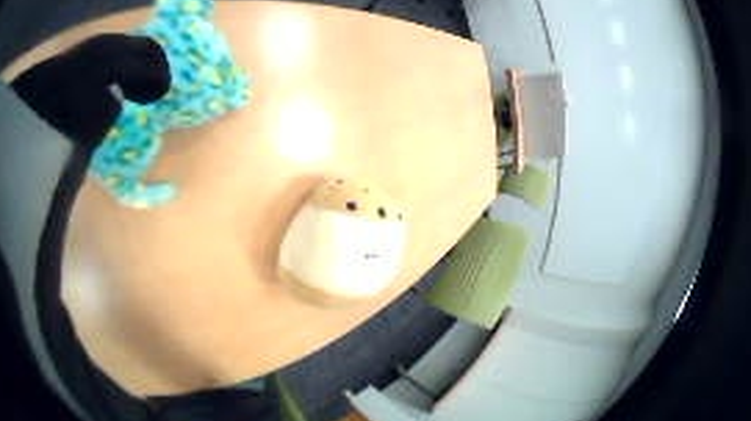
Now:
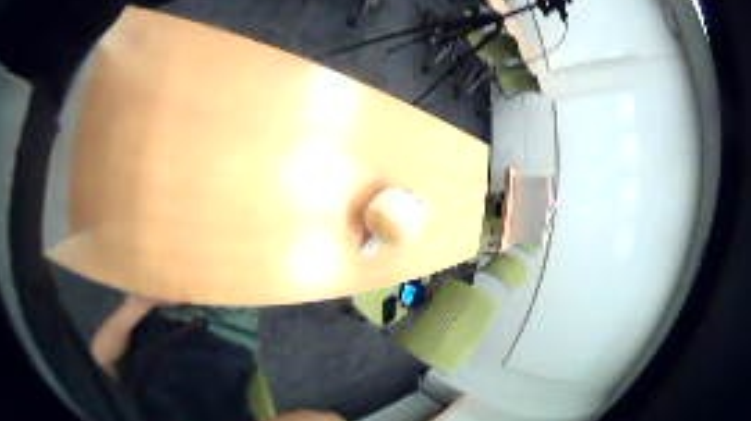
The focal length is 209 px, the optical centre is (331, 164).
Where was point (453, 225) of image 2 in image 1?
[464, 172]
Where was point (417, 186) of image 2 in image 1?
[392, 141]
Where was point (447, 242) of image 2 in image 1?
[461, 198]
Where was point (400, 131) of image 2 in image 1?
[322, 47]
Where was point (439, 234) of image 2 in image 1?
[447, 195]
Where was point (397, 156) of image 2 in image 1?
[331, 99]
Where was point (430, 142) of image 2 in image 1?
[397, 52]
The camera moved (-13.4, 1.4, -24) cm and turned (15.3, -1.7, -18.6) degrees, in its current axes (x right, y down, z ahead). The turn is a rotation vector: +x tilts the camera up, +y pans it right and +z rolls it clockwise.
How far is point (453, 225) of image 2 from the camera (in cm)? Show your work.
Same point in image 1: (464, 172)
Lens distortion: too large to triangulate
Depth by eye ≈ 60.5 cm
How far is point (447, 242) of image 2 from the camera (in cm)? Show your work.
Same point in image 1: (461, 198)
Lens distortion: too large to triangulate
Depth by eye ≈ 59.4 cm
